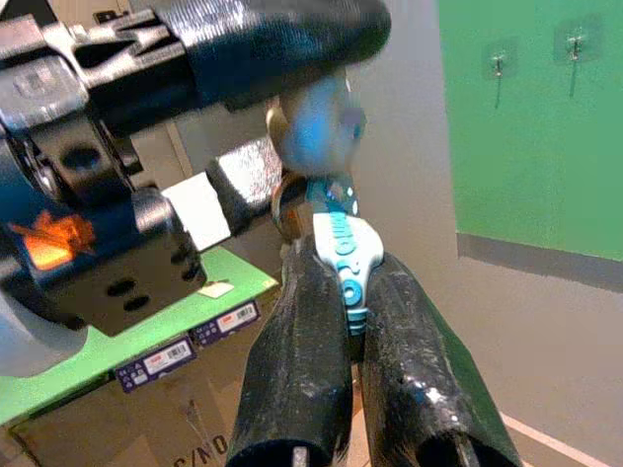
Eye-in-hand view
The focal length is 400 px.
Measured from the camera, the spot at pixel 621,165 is 0.522 metres away.
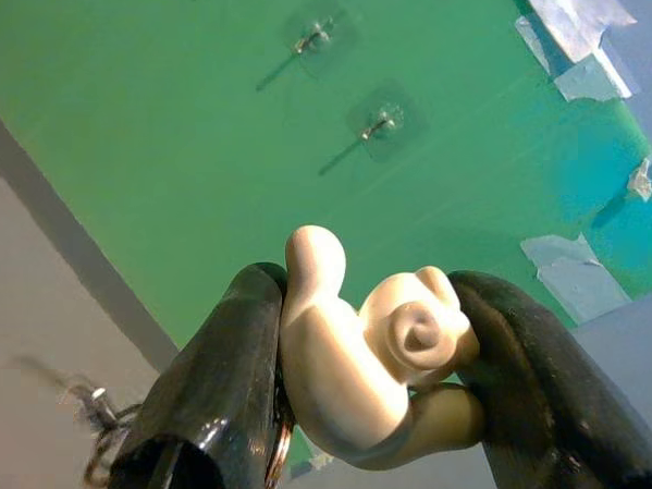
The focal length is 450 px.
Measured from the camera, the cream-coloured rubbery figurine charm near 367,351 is 0.074 metres away.
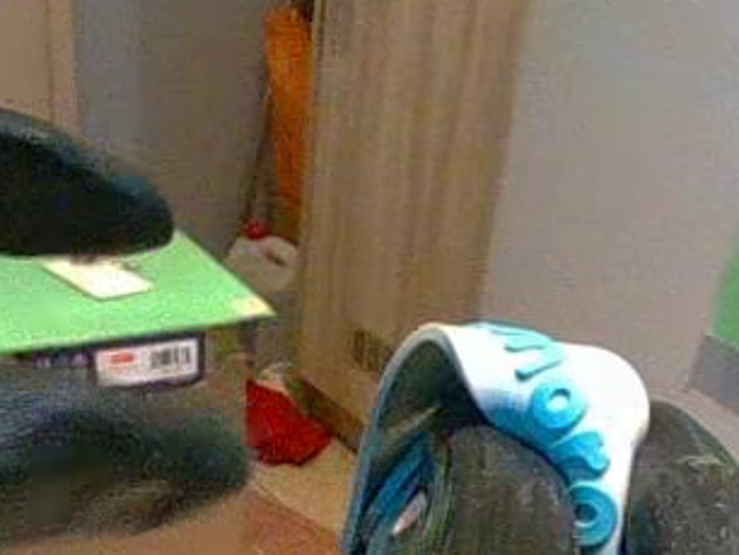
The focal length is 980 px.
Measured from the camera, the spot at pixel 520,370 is 0.081 metres away.
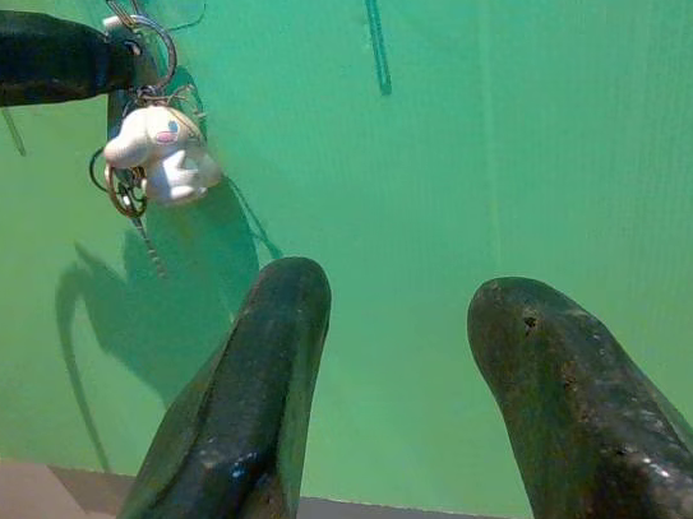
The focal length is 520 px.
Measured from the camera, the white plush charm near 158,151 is 0.195 metres away.
